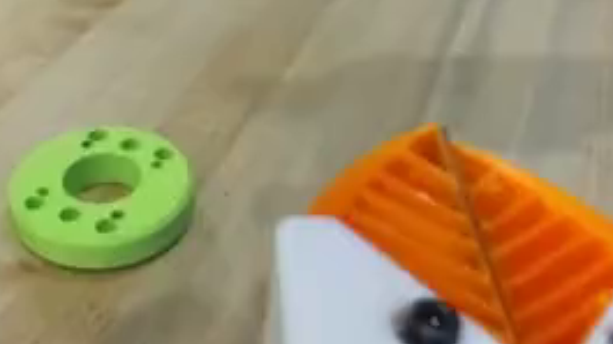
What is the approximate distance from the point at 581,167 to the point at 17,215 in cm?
29.4

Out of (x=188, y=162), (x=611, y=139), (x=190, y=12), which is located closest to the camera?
(x=188, y=162)

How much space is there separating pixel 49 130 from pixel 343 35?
207 millimetres

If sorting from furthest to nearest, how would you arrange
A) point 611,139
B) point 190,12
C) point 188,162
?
point 190,12
point 611,139
point 188,162

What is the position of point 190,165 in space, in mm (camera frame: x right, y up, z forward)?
(-62, 4, 446)

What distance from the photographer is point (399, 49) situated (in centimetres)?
55.2

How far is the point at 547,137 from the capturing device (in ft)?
1.601

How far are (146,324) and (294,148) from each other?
0.142 metres

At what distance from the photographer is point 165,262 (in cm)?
39.1

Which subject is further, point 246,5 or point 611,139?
point 246,5

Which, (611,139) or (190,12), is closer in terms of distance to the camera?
(611,139)

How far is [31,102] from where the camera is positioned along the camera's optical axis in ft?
1.578

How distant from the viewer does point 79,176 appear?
0.413 m

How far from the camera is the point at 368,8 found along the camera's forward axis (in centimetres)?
59.2

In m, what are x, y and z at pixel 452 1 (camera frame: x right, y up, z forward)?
(0.104, 0.123, 0.608)

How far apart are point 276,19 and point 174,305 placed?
0.263 metres

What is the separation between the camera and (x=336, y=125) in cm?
48.2

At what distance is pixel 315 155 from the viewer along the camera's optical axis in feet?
1.510

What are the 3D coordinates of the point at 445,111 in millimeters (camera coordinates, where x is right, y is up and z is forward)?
(80, 36, 499)

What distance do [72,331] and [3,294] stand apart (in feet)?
0.130

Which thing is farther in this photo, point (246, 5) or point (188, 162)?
point (246, 5)

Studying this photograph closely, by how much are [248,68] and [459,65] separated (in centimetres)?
13.4

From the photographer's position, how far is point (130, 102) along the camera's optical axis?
48.7 centimetres
